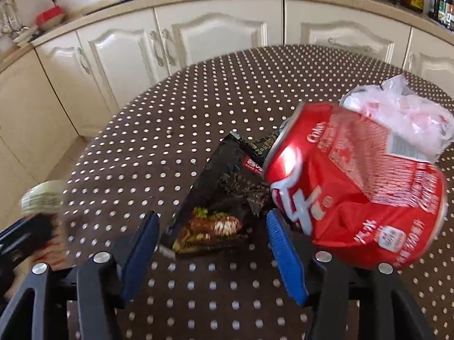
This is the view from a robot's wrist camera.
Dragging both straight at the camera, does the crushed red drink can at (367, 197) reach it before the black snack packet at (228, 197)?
yes
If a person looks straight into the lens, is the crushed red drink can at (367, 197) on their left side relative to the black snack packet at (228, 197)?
yes
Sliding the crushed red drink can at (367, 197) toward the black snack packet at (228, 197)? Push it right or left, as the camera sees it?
left
